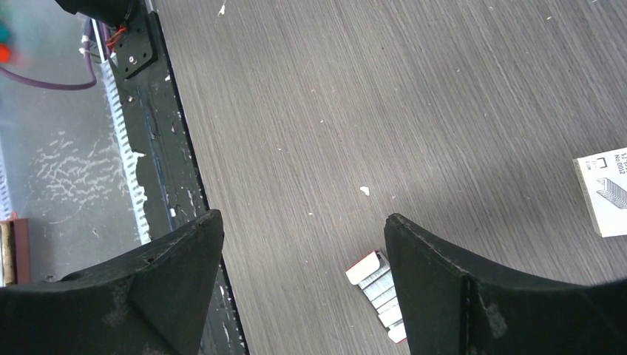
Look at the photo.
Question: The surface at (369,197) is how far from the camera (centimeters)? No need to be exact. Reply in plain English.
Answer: From where the picture was taken, the surface at (369,197) is about 30cm away.

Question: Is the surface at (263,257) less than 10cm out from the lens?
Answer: no

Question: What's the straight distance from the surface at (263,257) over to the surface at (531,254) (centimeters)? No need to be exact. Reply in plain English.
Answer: The estimated distance from the surface at (531,254) to the surface at (263,257) is 25cm.

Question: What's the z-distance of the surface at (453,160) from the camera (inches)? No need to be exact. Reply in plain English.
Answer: The surface at (453,160) appears at a camera distance of 11in.

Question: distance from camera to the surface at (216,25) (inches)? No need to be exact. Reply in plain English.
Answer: The range from the camera to the surface at (216,25) is 15in.

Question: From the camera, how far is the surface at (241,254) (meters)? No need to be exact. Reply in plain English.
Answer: The distance between the lens and the surface at (241,254) is 0.37m.

